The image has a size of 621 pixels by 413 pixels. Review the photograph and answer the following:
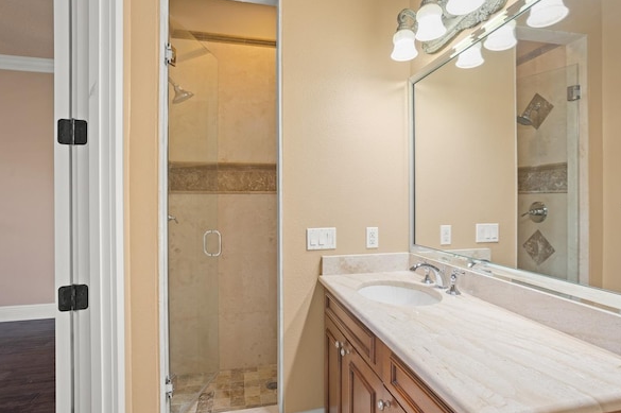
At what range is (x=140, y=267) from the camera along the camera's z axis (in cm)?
163

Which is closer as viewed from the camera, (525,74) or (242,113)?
(525,74)

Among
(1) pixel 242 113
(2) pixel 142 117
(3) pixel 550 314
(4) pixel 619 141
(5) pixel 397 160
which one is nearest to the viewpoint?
(4) pixel 619 141

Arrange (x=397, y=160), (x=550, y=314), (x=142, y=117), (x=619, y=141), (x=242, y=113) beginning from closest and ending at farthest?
(x=619, y=141), (x=550, y=314), (x=142, y=117), (x=397, y=160), (x=242, y=113)

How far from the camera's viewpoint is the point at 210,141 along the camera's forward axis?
2.37 meters

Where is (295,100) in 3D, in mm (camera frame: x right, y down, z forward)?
(-81, -597, 1834)

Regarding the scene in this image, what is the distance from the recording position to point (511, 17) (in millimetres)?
1251

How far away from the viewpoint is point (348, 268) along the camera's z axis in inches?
73.9

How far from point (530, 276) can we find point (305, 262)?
1.08m

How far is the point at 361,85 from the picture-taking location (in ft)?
6.28

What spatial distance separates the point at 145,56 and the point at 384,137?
1.33 metres

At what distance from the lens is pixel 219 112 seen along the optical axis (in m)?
2.52

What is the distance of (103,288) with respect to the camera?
4.34 feet

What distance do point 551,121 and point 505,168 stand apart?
264 millimetres

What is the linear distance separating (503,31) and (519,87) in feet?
0.82

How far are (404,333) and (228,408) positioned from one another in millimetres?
1549

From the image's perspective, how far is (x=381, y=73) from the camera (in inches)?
76.5

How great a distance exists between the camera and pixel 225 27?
2.44m

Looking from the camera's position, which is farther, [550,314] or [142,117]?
[142,117]

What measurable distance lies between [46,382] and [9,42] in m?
2.19

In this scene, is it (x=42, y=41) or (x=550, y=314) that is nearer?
(x=550, y=314)

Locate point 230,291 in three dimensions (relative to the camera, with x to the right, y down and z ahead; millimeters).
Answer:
(-617, 661, 2553)

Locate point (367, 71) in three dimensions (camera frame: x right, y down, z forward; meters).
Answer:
(0.34, -0.80, 1.92)
